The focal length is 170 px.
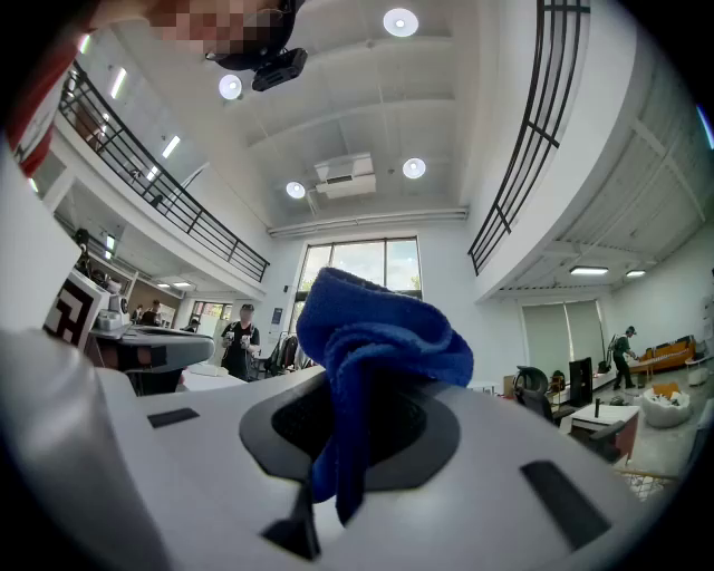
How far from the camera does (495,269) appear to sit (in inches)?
99.10

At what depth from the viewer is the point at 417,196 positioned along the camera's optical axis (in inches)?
185.37

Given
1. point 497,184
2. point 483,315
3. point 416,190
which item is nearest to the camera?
point 497,184

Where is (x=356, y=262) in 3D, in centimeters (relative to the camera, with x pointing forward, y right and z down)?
(498.9, 3.2, -64.6)

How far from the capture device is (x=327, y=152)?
375.8 centimetres

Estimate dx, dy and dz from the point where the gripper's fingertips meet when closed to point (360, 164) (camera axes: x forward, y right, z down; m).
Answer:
(3.494, 0.142, -2.963)

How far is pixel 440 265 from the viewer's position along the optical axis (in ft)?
12.966

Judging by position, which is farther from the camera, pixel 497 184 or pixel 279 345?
pixel 279 345

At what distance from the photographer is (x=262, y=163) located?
13.079ft

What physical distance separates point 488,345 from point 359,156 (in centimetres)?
515.2

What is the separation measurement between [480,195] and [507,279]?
6.717ft

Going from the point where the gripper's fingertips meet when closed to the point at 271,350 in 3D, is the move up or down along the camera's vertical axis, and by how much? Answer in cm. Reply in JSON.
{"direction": "down", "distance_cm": 178.7}

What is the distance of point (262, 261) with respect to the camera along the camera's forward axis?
17.296 ft

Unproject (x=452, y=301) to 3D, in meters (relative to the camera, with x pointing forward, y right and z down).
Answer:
(3.566, 2.228, 0.399)

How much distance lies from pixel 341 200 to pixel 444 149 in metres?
3.366

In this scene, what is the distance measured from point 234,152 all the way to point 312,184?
8.257 feet

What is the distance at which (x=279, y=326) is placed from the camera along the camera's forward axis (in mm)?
4475

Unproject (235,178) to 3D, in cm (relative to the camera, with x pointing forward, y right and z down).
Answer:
(388.4, -350.7, -310.2)

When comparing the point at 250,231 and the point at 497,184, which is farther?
the point at 250,231

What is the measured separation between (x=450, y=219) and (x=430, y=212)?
650mm

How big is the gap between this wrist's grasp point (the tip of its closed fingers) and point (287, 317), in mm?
4966

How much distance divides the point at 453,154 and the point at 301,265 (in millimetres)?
5410

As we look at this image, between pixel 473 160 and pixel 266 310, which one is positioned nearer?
pixel 473 160

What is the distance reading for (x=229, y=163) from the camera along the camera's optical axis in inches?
138.10

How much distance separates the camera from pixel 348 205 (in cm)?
533.9

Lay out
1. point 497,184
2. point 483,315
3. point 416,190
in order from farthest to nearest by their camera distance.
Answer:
1. point 416,190
2. point 483,315
3. point 497,184

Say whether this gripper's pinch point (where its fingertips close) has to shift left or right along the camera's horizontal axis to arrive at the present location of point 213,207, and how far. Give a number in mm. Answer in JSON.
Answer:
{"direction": "left", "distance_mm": 3759}
